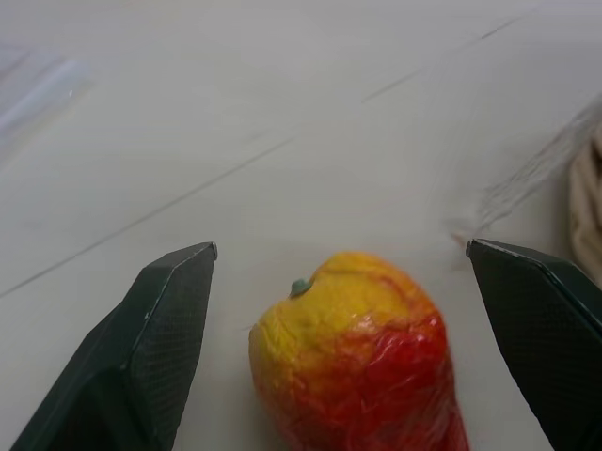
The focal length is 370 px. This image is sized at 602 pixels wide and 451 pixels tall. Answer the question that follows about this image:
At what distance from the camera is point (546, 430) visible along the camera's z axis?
2.68 inches

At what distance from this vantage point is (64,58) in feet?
0.71

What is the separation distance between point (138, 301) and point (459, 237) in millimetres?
119

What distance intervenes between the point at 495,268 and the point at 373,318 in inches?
1.30

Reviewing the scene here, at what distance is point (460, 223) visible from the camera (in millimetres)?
147

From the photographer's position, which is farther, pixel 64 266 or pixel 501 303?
pixel 64 266

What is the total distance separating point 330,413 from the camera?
7.4 cm

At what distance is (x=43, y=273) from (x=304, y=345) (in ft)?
0.36

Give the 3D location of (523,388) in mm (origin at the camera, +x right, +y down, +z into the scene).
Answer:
(46, 33, 75)

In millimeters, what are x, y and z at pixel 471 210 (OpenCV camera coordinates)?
(70, -7, 151)

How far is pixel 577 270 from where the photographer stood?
7.0 centimetres

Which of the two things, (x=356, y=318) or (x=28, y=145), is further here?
(x=28, y=145)

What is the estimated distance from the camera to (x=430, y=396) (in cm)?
7.6

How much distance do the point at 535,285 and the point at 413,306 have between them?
25 mm

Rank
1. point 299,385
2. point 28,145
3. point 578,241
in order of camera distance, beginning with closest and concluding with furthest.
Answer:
point 299,385
point 578,241
point 28,145

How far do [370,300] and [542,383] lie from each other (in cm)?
3.6

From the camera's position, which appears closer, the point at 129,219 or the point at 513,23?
the point at 129,219

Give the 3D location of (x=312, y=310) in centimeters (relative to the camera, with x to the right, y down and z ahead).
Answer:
(0.3, 1.9, 8.5)

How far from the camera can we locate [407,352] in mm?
75

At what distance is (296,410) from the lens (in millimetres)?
77

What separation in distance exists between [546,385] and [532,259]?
24 millimetres

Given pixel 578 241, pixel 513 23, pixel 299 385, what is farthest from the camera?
pixel 513 23

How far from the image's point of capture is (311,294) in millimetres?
88
